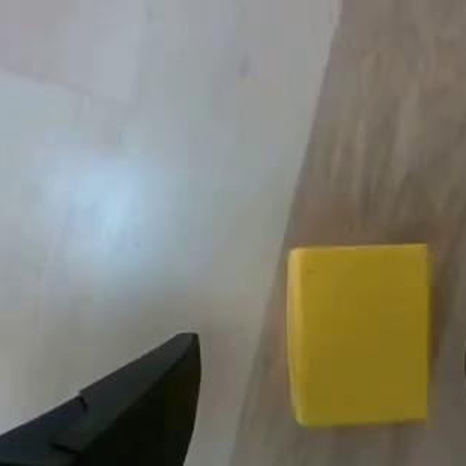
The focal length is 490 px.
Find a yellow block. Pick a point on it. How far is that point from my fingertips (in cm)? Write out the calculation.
Where the fingertips would meet: pixel (333, 358), depth ≈ 11.0 cm
Yellow block: pixel (359, 286), depth ≈ 10.2 cm
Ahead = object depth − fingertip depth = 10.2 − 11.0 = -0.8 cm
Right of the fingertips ≈ 0.5 cm
Down from the fingertips ≈ -1.6 cm
Total distance = √(ahead² + right² + down²) = √((-0.8)² + 0.5² + (-1.6)²) = 1.9 cm
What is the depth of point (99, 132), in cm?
11.5
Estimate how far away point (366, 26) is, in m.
0.12
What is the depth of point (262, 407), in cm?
12.4
